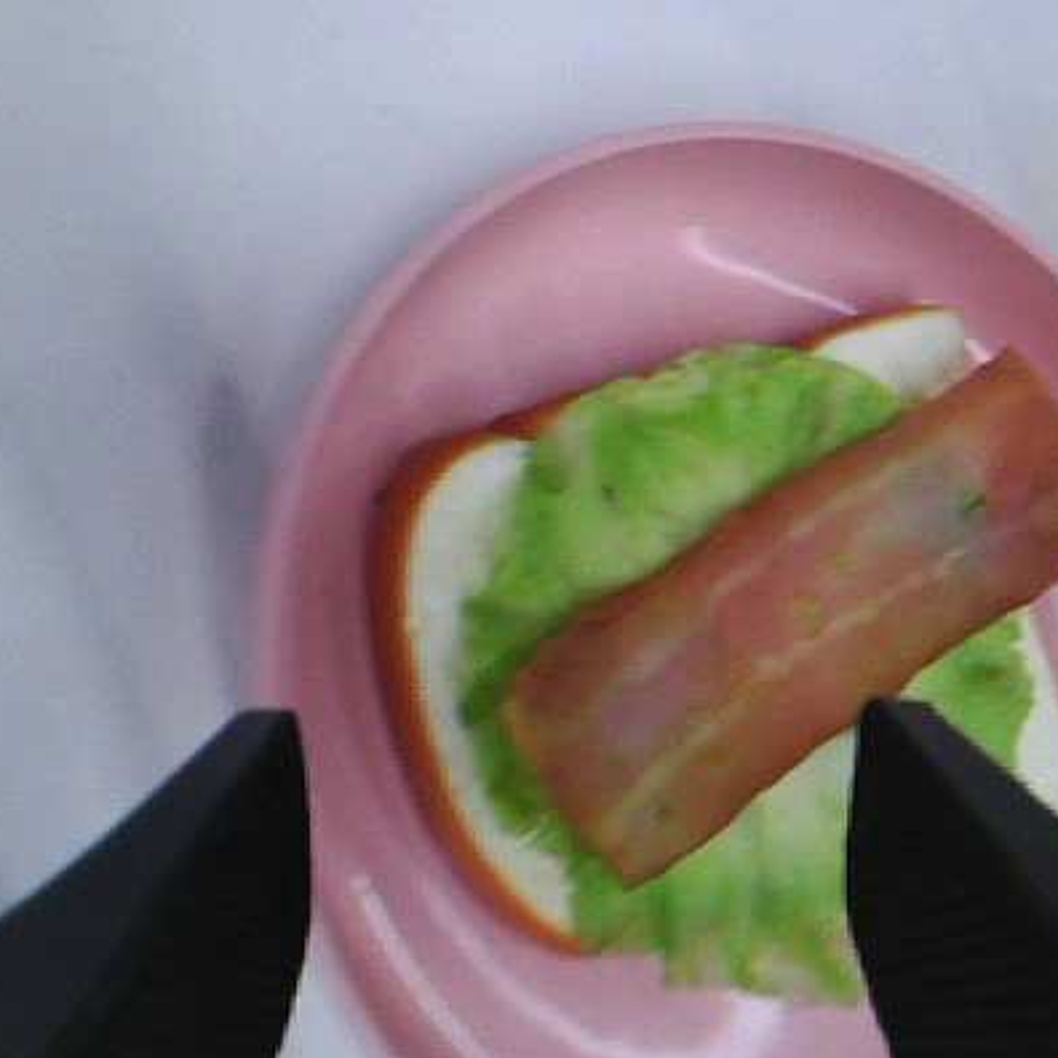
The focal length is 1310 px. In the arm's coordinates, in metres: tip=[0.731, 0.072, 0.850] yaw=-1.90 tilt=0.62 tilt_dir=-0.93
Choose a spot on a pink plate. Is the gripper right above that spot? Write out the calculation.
Pink plate: pixel (647, 244)
Spot straight below the gripper: (311, 720)
Gap right in the picture: about 0.064 m
Gap up in the picture: about 0.092 m
Picture right, in the arm's axes = (cos(yaw), sin(yaw)) = (cos(-1.90), sin(-1.90)) = (-0.323, -0.946)
Picture up, in the arm's axes = (-sin(yaw), cos(yaw)) = (0.946, -0.323)
Move = gap right * picture right + gap up * picture up = 0.064 * (-0.323, -0.946) + 0.092 * (0.946, -0.323) = (0.066, -0.090) m
New position = tip + move = (0.731, 0.072) + (0.066, -0.090) = (0.797, -0.018) m
Length of the move = sqrt(0.066^2 + (-0.090)^2) = 0.112 m
Lined up (within 0.02 m)? 0.112 >= 0.02, so no
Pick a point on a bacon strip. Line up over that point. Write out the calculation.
Bacon strip: pixel (690, 685)
Spot straight below the gripper: (311, 720)
Gap right in the picture: about 0.059 m
Gap up in the picture: about 0.006 m
Picture right, in the arm's axes = (cos(yaw), sin(yaw)) = (cos(-1.90), sin(-1.90)) = (-0.323, -0.946)
Picture up, in the arm's axes = (-sin(yaw), cos(yaw)) = (0.946, -0.323)
Move = gap right * picture right + gap up * picture up = 0.059 * (-0.323, -0.946) + 0.006 * (0.946, -0.323) = (-0.013, -0.058) m
New position = tip + move = (0.731, 0.072) + (-0.013, -0.058) = (0.718, 0.014) m
Length of the move = sqrt((-0.013)^2 + (-0.058)^2) = 0.059 m
Lined up before moving (within 0.02 m)? 0.059 >= 0.02, so no
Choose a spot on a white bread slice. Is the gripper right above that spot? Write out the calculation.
White bread slice: pixel (447, 503)
Spot straight below the gripper: (311, 720)
Gap right in the picture: about 0.019 m
Gap up in the picture: about 0.037 m
Picture right, in the arm's axes = (cos(yaw), sin(yaw)) = (cos(-1.90), sin(-1.90)) = (-0.323, -0.946)
Picture up, in the arm's axes = (-sin(yaw), cos(yaw)) = (0.946, -0.323)
Move = gap right * picture right + gap up * picture up = 0.019 * (-0.323, -0.946) + 0.037 * (0.946, -0.323) = (0.029, -0.030) m
New position = tip + move = (0.731, 0.072) + (0.029, -0.030) = (0.760, 0.042) m
Length of the move = sqrt(0.029^2 + (-0.030)^2) = 0.042 m
Lined up (within 0.02 m)? 0.042 >= 0.02, so no
